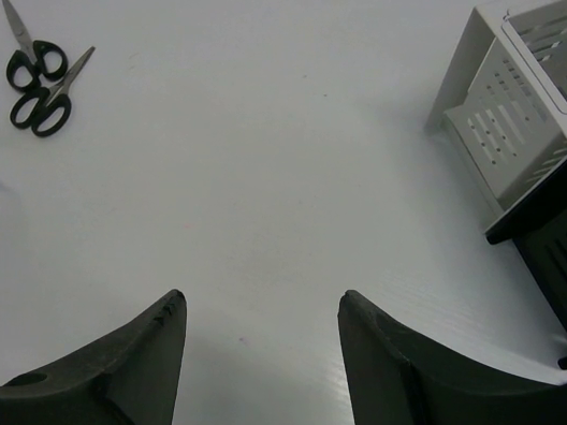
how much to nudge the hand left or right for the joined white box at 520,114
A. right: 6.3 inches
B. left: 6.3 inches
A

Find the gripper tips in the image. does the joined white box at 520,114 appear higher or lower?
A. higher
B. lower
A

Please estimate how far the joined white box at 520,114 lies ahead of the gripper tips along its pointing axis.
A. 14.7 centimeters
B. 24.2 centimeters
A

